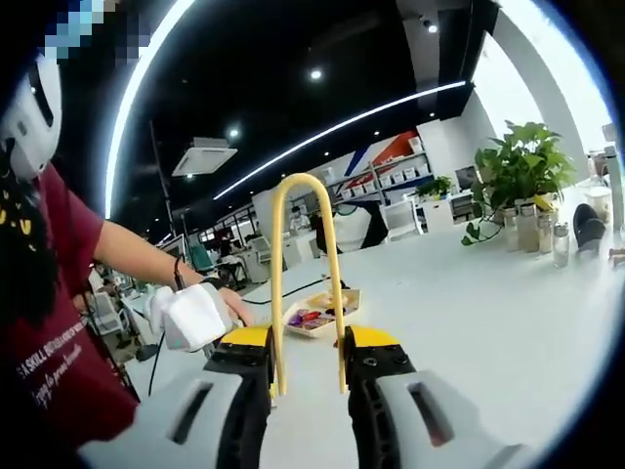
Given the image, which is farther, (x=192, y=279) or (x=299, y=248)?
(x=299, y=248)

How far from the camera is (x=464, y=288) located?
352 mm

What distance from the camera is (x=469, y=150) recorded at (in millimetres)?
3414

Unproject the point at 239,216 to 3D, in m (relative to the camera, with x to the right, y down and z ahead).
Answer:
(-2.013, -0.484, 5.694)

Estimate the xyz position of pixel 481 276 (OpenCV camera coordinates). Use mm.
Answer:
(411, 102, 355)

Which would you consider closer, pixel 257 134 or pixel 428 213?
pixel 428 213

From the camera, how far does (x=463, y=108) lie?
3.173 meters

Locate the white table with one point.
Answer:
[487,321]

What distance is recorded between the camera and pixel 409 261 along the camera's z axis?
673 mm

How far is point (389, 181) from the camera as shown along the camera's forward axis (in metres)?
4.571

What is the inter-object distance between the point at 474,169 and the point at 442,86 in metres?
1.602

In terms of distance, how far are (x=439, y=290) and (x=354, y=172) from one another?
16.780 ft

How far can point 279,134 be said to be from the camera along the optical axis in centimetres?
372.1

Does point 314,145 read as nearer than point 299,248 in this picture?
No

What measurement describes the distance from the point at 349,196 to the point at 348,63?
3449 mm

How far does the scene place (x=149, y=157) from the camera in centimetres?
244.0

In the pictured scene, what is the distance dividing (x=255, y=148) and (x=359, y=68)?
259.1cm

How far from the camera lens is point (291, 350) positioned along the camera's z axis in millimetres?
379
